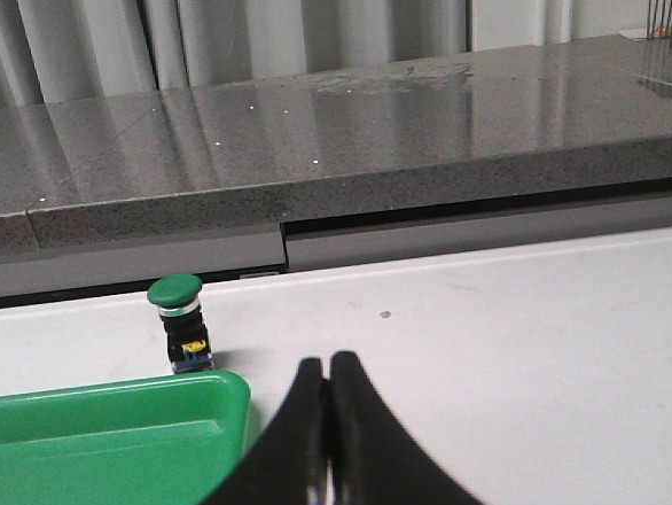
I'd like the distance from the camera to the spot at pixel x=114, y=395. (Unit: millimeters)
Roughly 383 mm.
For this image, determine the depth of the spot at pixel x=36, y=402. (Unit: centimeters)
That's 38.3 cm.
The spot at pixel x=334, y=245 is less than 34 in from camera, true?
yes
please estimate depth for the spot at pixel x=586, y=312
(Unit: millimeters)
Roughly 451 mm from the viewpoint.
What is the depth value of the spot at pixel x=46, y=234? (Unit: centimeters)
52.0 cm from the camera.
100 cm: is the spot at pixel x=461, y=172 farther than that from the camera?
no
